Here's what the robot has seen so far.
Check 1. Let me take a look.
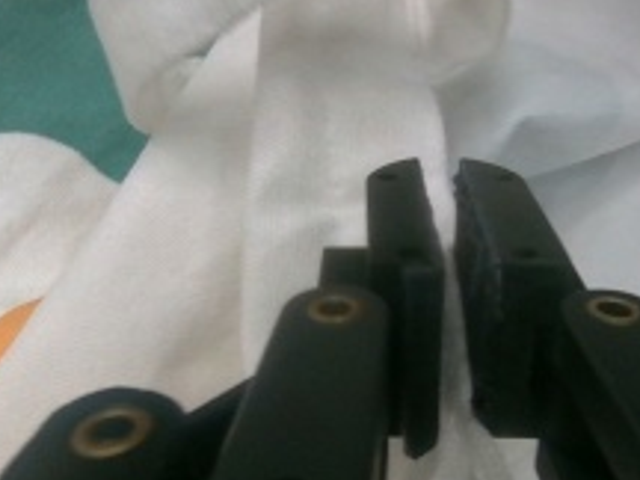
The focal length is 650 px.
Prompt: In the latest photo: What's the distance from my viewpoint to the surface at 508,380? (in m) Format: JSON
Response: {"value_m": 0.081}

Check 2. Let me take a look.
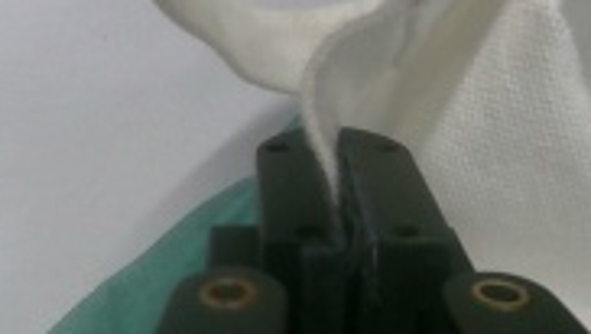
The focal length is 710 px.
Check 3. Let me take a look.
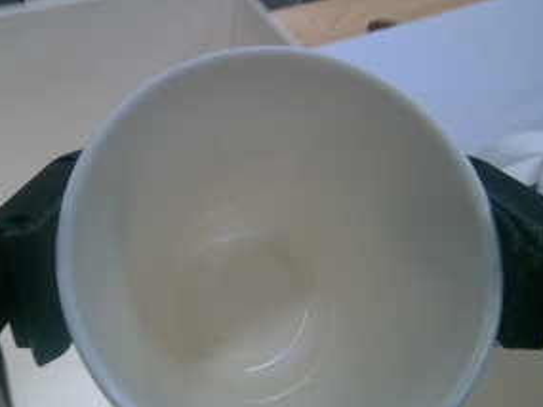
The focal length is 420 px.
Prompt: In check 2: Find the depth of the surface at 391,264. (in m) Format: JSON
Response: {"value_m": 0.083}

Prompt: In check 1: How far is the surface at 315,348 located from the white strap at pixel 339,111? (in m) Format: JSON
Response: {"value_m": 0.072}

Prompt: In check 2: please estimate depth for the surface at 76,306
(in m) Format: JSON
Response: {"value_m": 0.144}

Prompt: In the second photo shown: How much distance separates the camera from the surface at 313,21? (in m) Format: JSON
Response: {"value_m": 0.142}

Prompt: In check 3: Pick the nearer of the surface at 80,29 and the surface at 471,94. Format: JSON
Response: {"value": "surface at 80,29"}

